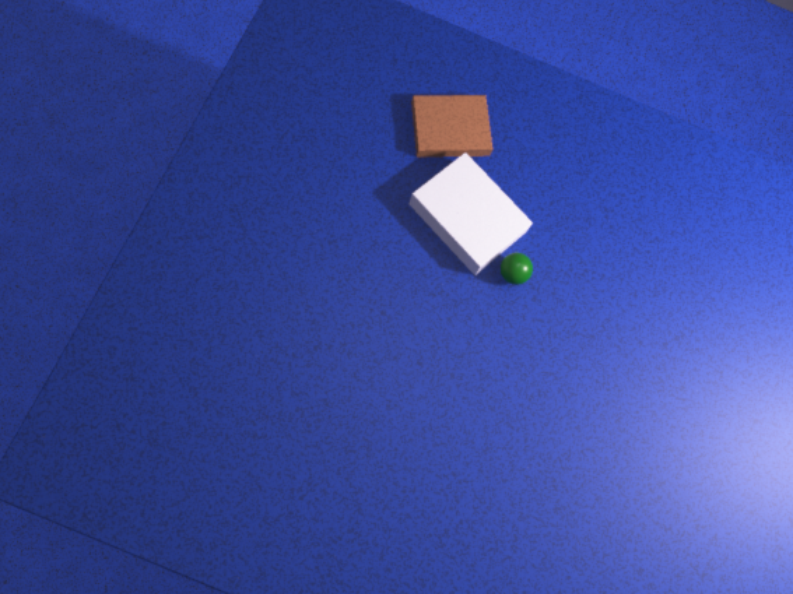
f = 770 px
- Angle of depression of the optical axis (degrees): 72
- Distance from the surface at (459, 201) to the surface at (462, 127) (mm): 120
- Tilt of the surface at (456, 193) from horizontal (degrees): 0
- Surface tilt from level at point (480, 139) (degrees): 0
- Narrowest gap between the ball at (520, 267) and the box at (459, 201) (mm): 10
